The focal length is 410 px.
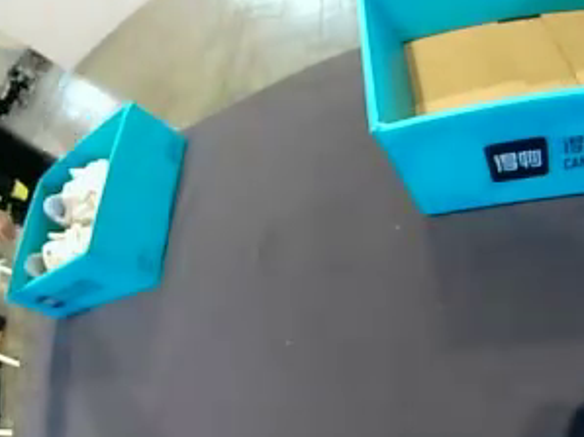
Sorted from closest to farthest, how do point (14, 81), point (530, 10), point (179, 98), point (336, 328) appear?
point (336, 328)
point (530, 10)
point (179, 98)
point (14, 81)

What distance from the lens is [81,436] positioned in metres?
0.582

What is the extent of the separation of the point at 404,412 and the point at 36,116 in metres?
6.959

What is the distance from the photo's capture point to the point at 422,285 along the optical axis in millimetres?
386

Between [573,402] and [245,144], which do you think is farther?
[245,144]

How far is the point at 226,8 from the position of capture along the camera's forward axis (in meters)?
3.174

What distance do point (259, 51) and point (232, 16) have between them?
83.0cm

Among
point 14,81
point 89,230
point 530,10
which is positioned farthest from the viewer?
point 14,81

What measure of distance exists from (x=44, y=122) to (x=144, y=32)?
2119 millimetres

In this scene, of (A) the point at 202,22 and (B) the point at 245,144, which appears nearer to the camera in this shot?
(B) the point at 245,144

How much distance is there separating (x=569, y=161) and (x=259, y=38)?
101.53 inches

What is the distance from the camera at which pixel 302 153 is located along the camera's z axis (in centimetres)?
56.6

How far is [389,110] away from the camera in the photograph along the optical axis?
363 mm

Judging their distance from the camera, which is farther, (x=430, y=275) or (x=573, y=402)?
(x=430, y=275)

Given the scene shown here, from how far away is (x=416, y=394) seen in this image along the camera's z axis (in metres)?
0.338

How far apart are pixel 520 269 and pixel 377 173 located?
20.3cm

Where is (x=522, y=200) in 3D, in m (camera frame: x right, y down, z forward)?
(0.226, -0.029, 0.366)

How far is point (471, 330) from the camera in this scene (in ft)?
1.113

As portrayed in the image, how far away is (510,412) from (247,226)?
15.62 inches

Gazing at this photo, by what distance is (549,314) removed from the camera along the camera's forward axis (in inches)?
12.04

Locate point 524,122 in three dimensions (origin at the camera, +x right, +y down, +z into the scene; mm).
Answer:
(175, -84, 278)

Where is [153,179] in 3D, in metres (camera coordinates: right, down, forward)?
(-0.228, -0.073, 0.664)

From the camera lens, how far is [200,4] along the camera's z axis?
3.596 m
